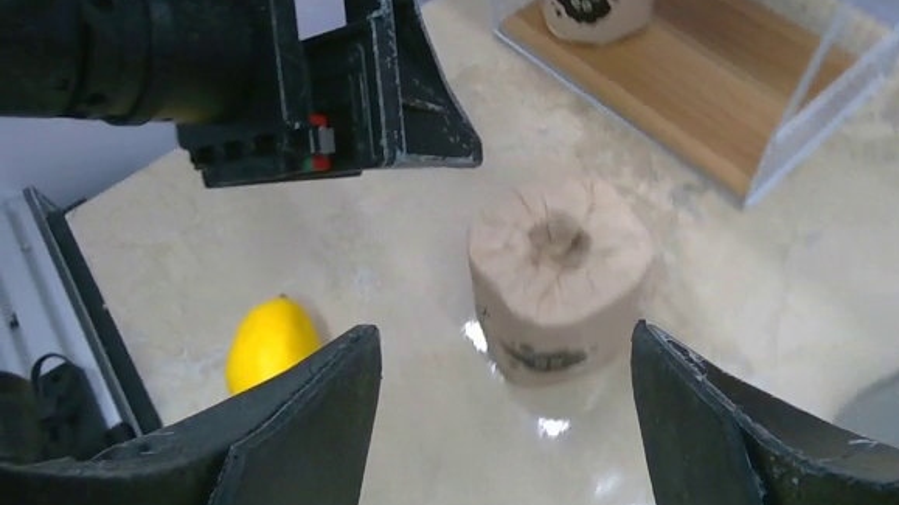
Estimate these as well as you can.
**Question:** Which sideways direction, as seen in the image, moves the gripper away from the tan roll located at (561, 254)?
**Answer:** left

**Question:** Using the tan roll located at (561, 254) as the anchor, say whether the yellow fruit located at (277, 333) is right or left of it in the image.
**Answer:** left

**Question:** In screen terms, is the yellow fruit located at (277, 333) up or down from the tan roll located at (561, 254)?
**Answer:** down

